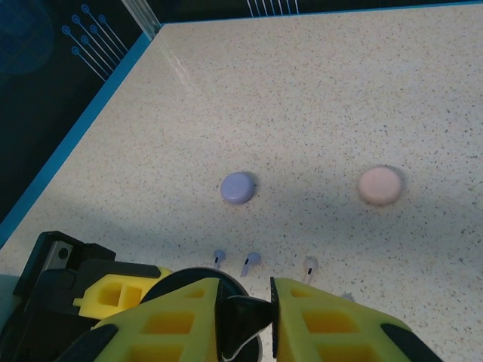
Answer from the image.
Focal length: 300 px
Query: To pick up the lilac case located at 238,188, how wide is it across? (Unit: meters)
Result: 0.050 m, roughly.
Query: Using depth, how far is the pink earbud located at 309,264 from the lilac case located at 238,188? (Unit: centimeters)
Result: Estimated: 14.3 cm.
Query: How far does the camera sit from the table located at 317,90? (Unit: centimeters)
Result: I'd estimate 48.2 cm.
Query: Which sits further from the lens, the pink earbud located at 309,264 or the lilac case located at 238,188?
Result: The lilac case sits farther back.
